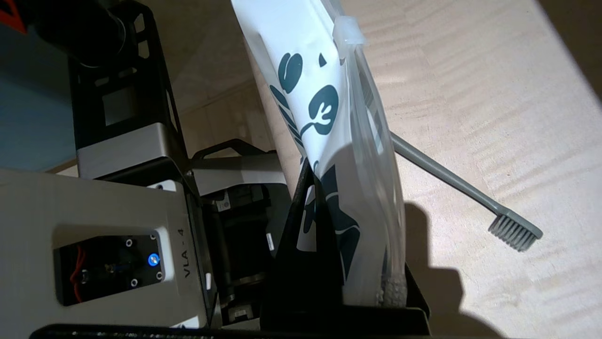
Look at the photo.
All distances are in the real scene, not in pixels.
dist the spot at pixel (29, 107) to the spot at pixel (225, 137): 22.2 inches.
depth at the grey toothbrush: 7.7 inches.
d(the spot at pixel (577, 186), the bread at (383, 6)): No bread visible.
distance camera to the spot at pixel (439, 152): 8.1 inches.
